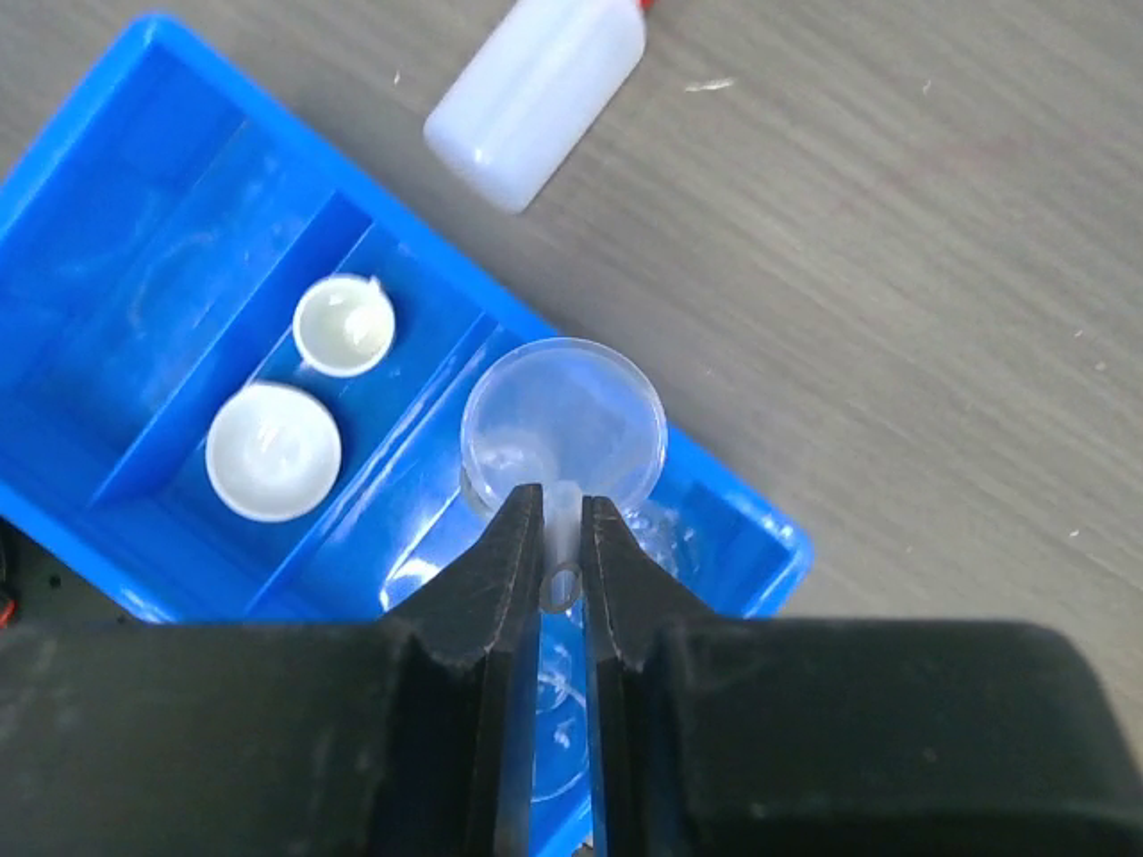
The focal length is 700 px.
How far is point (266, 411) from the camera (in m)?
0.337
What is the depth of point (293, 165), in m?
0.351
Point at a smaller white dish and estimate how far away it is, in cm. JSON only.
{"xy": [272, 441], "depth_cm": 34.0}
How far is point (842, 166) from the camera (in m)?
0.360
